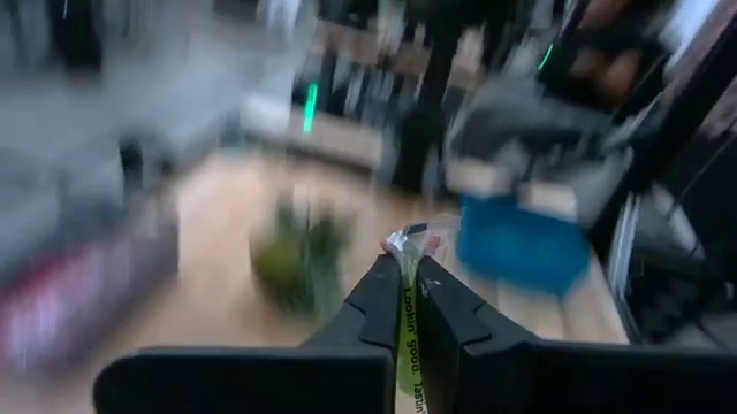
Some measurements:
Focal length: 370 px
Q: What's the distance from my viewpoint to the spot at pixel x=407, y=147? No need to be exact.
A: ~661 millimetres.
Q: What's the distance from my viewpoint to the spot at pixel x=52, y=358? No need to be exact.
A: ~309 millimetres.
Q: What's the distance from my viewpoint to the spot at pixel x=533, y=238? No need to be exact.
A: ~625 millimetres.
Q: What's the distance from my viewpoint to the spot at pixel x=108, y=332? No need to be exact.
A: ~362 millimetres.
